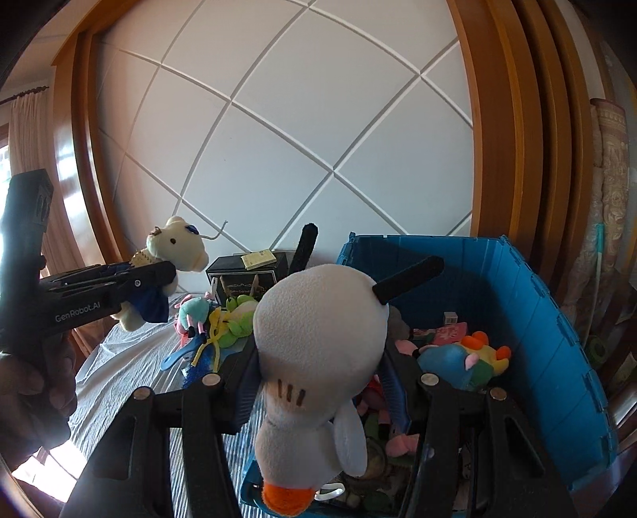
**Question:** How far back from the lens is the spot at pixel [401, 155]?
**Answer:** It's 0.65m away.

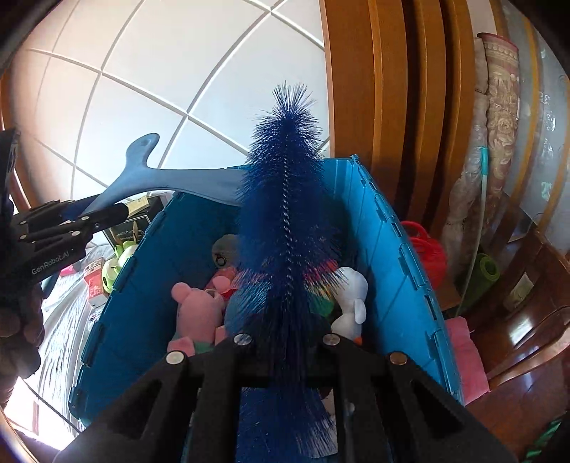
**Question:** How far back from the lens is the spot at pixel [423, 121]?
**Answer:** It's 0.46m away.

